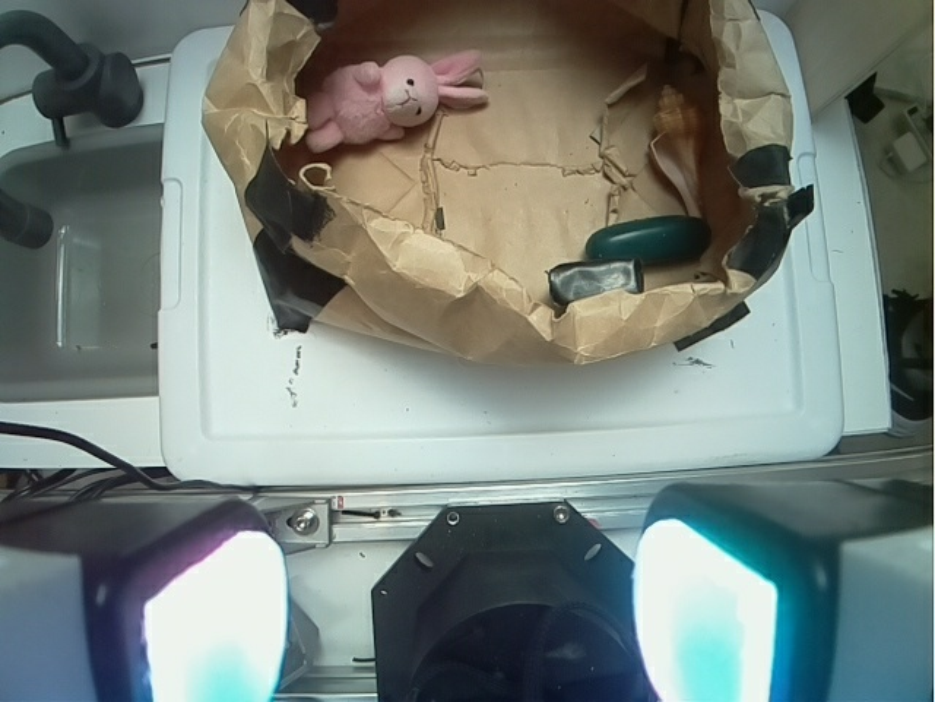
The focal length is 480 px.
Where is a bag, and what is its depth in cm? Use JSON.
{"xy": [420, 240], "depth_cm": 17.0}
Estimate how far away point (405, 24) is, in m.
0.27
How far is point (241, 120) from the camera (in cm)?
18.9
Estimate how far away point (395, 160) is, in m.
0.28
